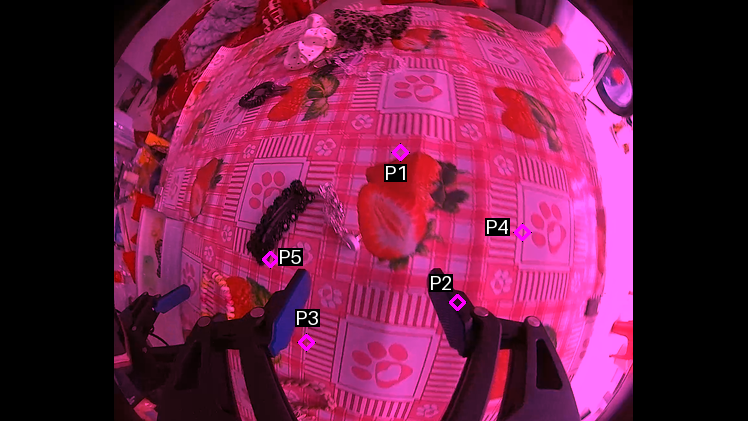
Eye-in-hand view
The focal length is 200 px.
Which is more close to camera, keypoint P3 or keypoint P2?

Keypoint P2

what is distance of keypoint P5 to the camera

Approximately 0.154 m

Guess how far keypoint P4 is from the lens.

Approximately 0.120 m

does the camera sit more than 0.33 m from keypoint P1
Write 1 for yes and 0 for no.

0

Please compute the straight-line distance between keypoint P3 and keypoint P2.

Approximately 0.124 m

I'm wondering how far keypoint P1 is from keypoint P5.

Approximately 0.139 m

